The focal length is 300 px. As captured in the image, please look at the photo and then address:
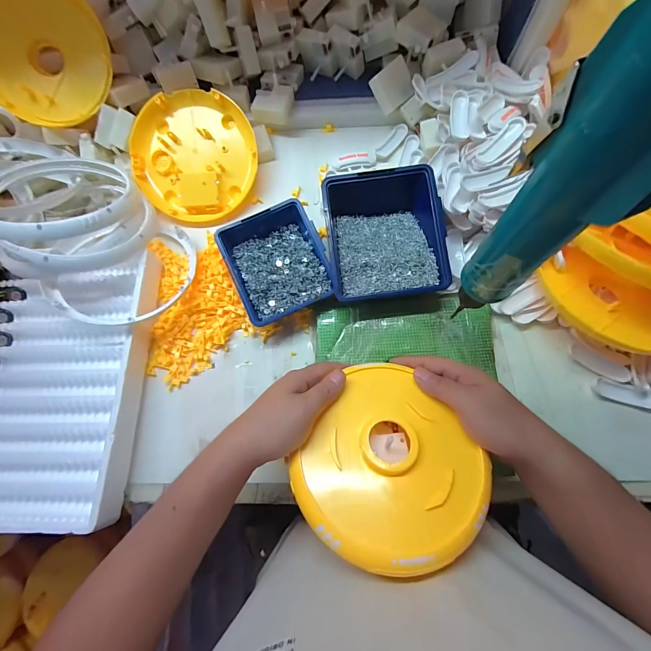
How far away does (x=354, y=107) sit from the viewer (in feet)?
1.603

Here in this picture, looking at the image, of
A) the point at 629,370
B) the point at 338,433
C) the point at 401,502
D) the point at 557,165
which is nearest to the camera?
the point at 557,165

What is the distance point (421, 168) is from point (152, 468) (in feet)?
1.678

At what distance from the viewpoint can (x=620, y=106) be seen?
9.7 cm

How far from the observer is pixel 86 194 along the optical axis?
486mm

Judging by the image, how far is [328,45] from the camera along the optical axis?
47.1 cm

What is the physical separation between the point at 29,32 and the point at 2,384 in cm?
50.6

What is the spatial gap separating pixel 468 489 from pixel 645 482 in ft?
0.850

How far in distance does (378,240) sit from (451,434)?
25.4 cm

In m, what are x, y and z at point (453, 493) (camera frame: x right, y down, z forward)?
(0.106, 0.140, 0.253)

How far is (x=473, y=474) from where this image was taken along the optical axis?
0.855 feet

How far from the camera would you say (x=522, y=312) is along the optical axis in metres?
0.390

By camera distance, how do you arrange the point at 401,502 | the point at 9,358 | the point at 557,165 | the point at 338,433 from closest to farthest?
1. the point at 557,165
2. the point at 401,502
3. the point at 338,433
4. the point at 9,358

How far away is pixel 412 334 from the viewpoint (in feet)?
1.287

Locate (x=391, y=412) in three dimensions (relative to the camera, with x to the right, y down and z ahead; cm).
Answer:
(6.5, 8.6, 29.7)

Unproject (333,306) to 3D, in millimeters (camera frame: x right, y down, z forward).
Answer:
(11, -26, 414)

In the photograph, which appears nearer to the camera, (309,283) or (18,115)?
(309,283)

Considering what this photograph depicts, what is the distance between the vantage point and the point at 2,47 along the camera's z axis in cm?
43.0

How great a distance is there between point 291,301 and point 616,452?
0.423m

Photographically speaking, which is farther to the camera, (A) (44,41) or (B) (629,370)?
(A) (44,41)

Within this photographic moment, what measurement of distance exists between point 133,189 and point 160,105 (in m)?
0.132

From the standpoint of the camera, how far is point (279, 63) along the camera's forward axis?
1.575 feet
